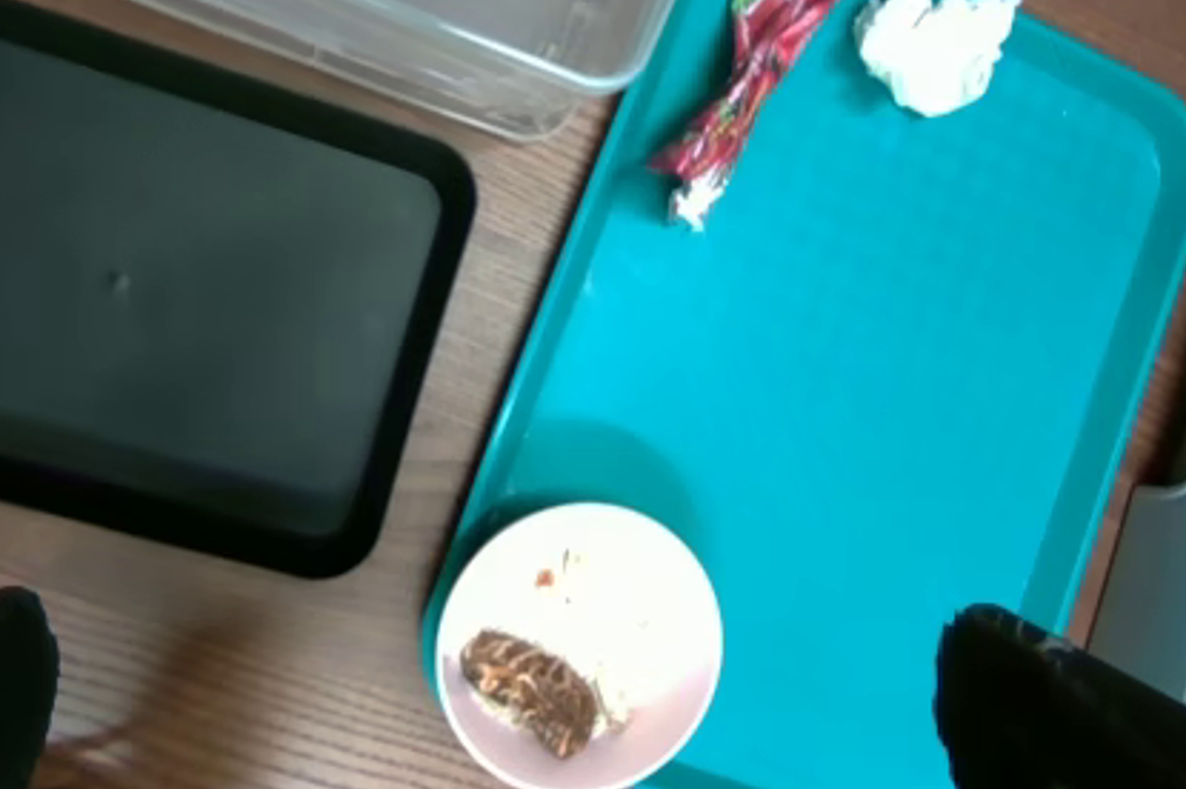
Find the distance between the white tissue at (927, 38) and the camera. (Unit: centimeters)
42.6 centimeters

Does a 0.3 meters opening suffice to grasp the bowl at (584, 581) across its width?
yes

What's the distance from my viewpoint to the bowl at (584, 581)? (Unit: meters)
0.410 meters

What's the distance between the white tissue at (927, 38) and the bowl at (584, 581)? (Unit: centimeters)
29.3 centimeters

